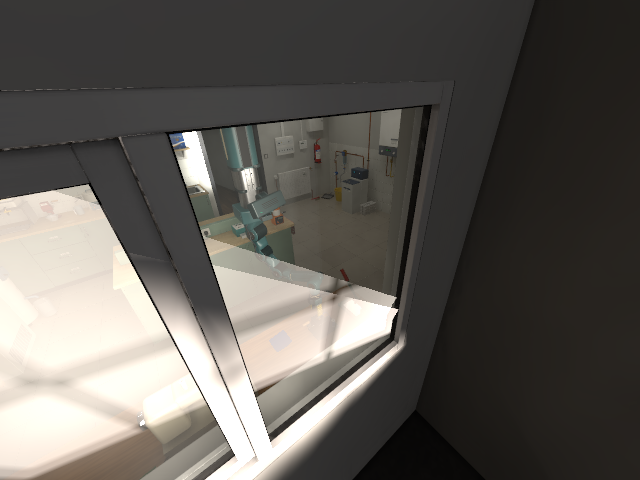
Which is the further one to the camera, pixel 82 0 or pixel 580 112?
pixel 580 112

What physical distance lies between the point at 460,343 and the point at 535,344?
363 mm

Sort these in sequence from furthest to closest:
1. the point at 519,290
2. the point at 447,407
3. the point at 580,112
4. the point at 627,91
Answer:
the point at 447,407 → the point at 519,290 → the point at 580,112 → the point at 627,91

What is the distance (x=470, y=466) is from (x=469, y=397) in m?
0.62

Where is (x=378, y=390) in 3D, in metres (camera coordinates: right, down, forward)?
(0.290, 0.747, 1.214)

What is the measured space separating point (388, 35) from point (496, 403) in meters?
1.70

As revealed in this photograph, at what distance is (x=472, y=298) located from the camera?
1197 millimetres

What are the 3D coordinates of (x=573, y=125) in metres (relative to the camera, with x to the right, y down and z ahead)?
(0.766, -0.346, 0.739)

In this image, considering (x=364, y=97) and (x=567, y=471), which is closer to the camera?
(x=364, y=97)

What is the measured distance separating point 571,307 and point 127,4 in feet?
4.53

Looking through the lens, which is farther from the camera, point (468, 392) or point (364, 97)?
point (468, 392)

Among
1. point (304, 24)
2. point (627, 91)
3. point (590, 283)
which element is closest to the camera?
point (304, 24)

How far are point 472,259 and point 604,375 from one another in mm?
569

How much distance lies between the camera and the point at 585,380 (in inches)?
36.77

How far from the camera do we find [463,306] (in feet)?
4.11

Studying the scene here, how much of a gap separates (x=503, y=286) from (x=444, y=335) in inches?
19.94

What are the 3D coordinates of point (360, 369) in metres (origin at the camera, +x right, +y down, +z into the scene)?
(0.171, 0.546, 1.033)

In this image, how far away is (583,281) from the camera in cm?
84.2

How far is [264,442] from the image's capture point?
2.495 feet

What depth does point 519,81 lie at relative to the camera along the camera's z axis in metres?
0.80

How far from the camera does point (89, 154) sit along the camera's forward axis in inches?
11.80

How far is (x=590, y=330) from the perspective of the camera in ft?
2.86

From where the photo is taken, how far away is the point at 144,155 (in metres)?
0.32
